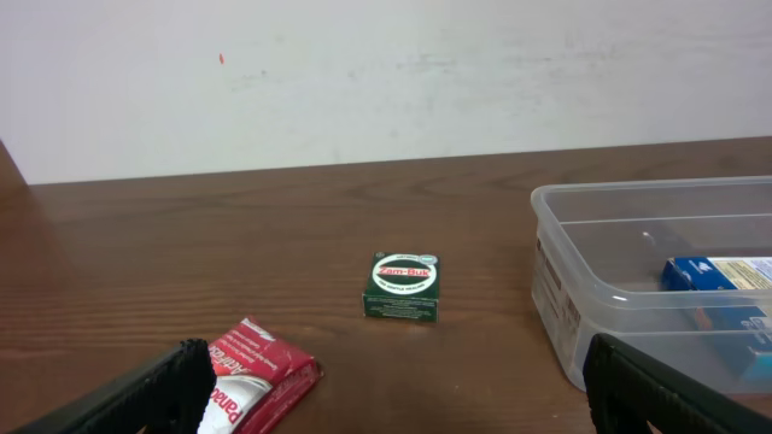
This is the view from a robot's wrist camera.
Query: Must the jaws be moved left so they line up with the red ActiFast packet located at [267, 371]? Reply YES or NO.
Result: YES
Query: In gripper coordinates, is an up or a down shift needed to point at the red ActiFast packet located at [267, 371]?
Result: Down
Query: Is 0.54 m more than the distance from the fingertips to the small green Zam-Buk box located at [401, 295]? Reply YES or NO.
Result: YES
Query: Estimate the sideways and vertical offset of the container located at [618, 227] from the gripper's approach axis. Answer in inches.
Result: Right: 7.5 in, down: 3.1 in
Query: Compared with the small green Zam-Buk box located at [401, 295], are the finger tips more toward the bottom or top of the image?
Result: Bottom
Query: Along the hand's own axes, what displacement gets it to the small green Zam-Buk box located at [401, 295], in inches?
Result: Right: 0.4 in, down: 5.0 in, forward: 7.4 in
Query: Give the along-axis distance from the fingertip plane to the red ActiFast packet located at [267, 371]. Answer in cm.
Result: Roughly 10.9 cm
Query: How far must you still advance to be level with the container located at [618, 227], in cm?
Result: Roughly 21.8 cm
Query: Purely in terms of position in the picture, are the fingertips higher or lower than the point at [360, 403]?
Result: Higher
